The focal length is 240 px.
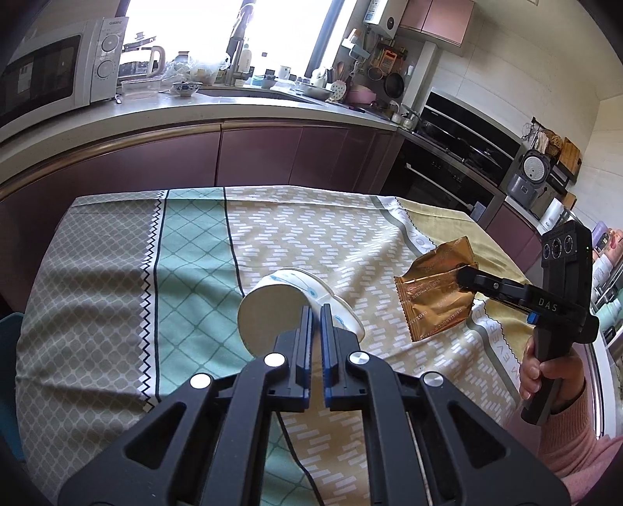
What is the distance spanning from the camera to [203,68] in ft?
2.333

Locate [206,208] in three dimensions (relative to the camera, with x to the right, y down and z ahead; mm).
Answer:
(-140, -55, 292)

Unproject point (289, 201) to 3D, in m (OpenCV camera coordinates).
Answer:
(-0.036, -0.076, 0.358)

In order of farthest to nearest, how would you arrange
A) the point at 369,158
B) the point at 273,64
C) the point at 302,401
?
the point at 369,158 → the point at 273,64 → the point at 302,401

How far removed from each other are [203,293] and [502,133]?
2218mm

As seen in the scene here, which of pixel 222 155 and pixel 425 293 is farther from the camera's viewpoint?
pixel 222 155

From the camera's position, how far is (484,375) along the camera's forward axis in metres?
0.212

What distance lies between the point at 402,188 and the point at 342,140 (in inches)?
32.05

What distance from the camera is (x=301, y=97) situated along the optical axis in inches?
42.52

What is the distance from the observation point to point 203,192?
12.11 inches

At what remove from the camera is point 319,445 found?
13.2cm

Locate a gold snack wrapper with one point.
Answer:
(435, 295)

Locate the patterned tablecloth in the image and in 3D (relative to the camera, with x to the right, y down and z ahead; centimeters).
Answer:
(116, 272), at (-18.6, 2.1, 17.1)

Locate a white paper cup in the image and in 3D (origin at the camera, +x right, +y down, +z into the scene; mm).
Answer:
[290,299], at (-13, 27, 130)

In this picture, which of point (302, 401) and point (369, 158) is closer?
point (302, 401)

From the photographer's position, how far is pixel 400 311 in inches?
10.27

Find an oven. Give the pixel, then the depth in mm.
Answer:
(460, 155), 1416 mm

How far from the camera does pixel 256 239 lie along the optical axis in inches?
11.04

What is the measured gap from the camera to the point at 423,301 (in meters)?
0.194

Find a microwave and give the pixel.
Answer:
(51,74)

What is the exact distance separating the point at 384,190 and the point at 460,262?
1676mm

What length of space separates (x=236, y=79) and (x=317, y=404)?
123.1 cm
